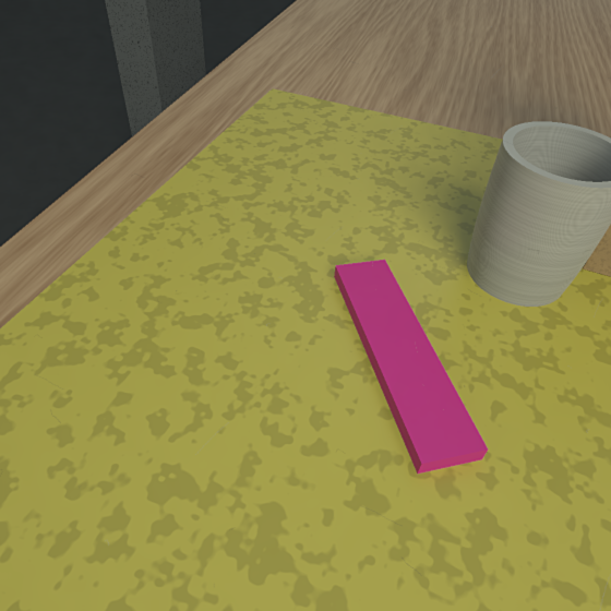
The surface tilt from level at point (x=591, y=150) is 90°.
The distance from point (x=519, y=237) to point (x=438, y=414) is 99 mm.
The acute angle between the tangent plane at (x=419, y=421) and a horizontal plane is 0°.
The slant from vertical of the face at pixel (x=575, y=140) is 0°.
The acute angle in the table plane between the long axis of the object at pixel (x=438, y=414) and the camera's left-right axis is 76°.
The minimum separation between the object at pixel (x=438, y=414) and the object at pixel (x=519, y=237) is 48 mm.
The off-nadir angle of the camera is 45°.
